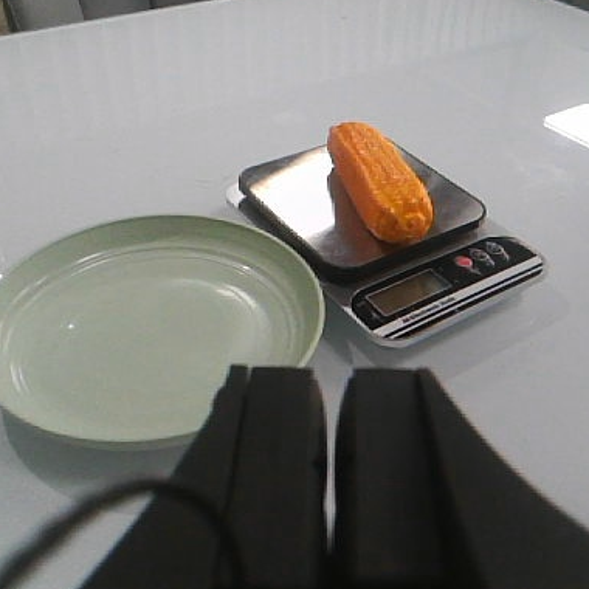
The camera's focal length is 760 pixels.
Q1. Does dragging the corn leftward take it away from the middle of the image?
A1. No

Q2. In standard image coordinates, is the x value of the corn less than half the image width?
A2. No

